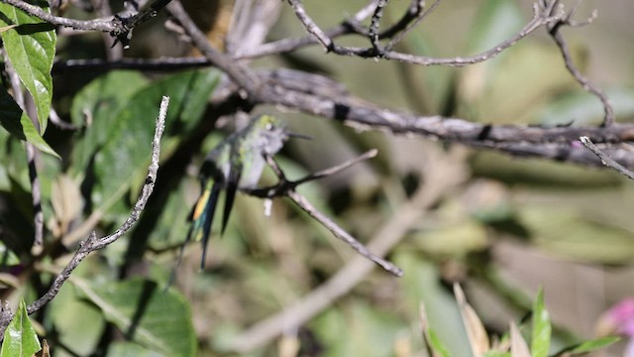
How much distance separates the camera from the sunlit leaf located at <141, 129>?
66.9 centimetres.
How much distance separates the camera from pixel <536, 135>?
64.5 centimetres.
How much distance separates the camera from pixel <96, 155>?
67.3 centimetres.
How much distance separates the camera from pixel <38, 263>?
64.3 centimetres.
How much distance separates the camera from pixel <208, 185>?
65.4 centimetres.
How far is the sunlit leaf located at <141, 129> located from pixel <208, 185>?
5.3 centimetres.
